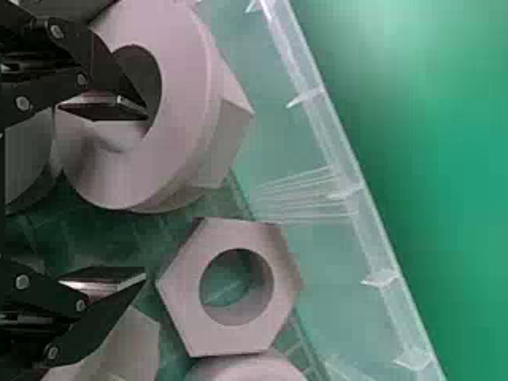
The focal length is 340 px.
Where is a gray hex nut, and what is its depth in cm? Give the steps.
Pixel: (235, 329)
Opposite edges: (201, 222), (262, 351)
Span in the image = sqrt((262 - 201)^2 + (351 - 222)^2) = 143 px
Physical span: about 9.4 cm
Distance from the camera = focal length * physical span / span in the image = 340 * 9.4 / 143 = 22.3 cm
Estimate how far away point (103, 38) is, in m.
0.169
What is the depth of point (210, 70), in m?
0.147
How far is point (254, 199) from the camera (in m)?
0.261
